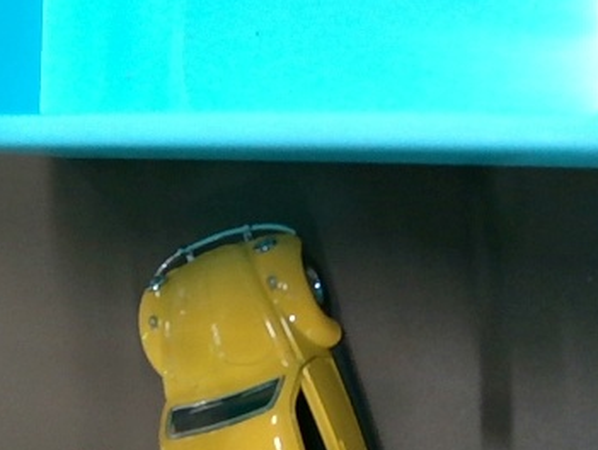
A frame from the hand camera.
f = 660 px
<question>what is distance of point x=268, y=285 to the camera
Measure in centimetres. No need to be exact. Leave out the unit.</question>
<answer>16</answer>
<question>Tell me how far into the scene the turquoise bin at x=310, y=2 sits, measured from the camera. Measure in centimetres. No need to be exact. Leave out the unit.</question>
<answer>18</answer>
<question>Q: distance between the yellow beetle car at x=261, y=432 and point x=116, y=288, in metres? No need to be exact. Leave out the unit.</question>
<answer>0.07</answer>
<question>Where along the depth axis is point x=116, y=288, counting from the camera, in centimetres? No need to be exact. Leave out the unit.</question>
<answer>20</answer>
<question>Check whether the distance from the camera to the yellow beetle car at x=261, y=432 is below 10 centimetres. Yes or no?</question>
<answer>no</answer>
